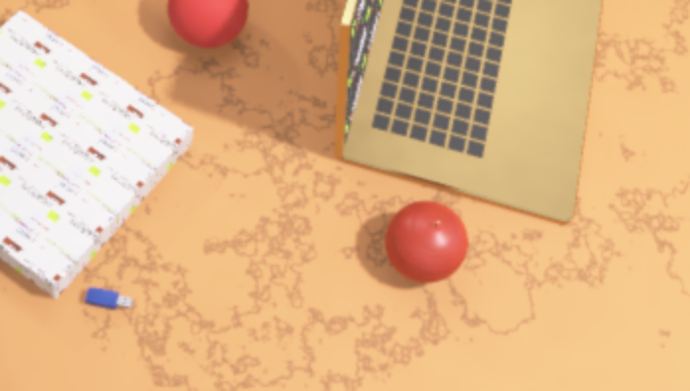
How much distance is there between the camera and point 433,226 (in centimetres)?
91.2

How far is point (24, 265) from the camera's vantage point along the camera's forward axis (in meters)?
0.872

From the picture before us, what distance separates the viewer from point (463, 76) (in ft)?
3.446

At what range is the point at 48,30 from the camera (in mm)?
970

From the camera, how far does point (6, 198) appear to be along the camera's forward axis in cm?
89.3

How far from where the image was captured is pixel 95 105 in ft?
3.102

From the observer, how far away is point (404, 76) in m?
1.039
